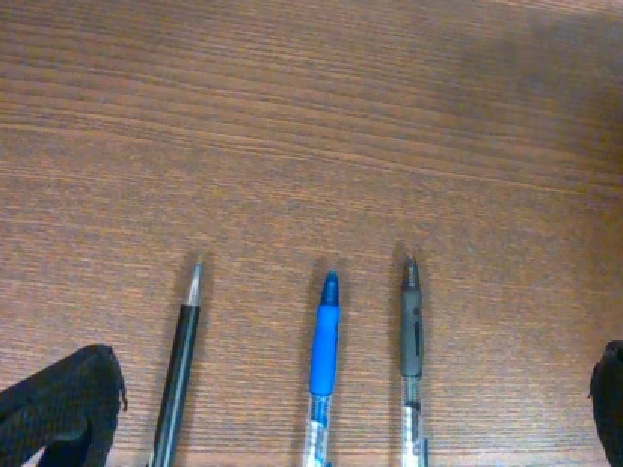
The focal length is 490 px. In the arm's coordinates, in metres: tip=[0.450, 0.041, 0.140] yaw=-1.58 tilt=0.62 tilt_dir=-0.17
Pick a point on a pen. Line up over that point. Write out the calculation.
Pen: pixel (328, 311)
Spot straight below the gripper: (328, 313)
Gap right in the image ~ 0.000 m
Gap up in the image ~ 0.001 m
Image right, in the arm's axes = (cos(yaw), sin(yaw)) = (cos(-1.58), sin(-1.58)) = (-0.009, -1.000)
Image up, in the arm's axes = (-sin(yaw), cos(yaw)) = (1.000, -0.009)
Move = gap right * image right + gap up * image up = 0.000 * (-0.009, -1.000) + 0.001 * (1.000, -0.009) = (0.001, 0.000) m
Goal = tip + move = (0.450, 0.041) + (0.001, 0.000) = (0.451, 0.041) m
Distance to move = sqrt(0.001**2 + 0.000**2) = 0.001 m
Already lined up (within 0.02 m)? 0.001 < 0.02, so yes
